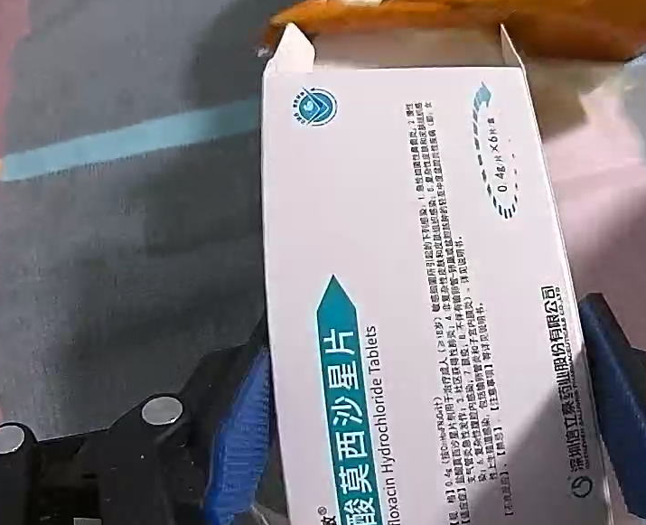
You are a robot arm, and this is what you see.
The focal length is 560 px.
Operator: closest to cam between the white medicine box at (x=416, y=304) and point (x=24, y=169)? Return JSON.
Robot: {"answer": "white medicine box at (x=416, y=304)"}
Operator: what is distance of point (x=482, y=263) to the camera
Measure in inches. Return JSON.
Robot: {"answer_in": 4.3}
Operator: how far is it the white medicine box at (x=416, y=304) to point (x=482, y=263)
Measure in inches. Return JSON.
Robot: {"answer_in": 0.6}
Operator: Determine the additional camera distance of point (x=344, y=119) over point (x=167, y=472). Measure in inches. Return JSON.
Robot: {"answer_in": 1.7}
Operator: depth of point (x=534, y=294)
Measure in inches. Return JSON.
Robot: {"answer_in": 4.1}
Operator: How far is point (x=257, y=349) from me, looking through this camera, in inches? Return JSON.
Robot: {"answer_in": 4.2}
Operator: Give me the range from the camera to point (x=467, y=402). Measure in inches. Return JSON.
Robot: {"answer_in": 4.0}
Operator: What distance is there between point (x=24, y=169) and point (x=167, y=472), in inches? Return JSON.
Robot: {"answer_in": 7.8}
